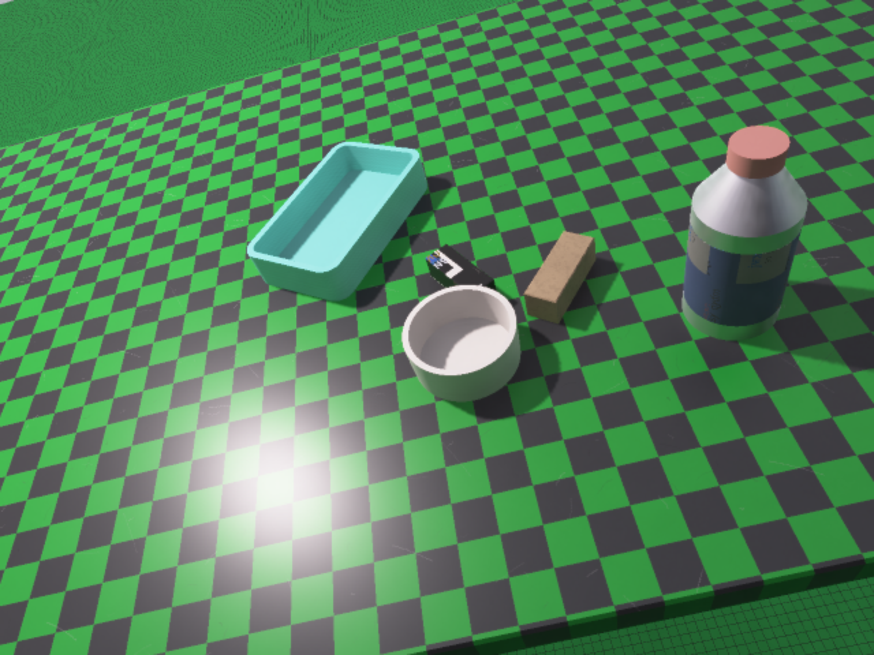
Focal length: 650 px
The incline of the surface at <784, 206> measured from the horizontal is 56°.
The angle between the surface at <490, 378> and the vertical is 2°.
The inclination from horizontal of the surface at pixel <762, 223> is 56°.
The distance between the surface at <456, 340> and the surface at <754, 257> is 8 inches.
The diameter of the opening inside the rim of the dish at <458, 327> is 3 inches.
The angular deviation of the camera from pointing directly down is 42°.
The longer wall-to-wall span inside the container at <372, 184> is 6 inches.
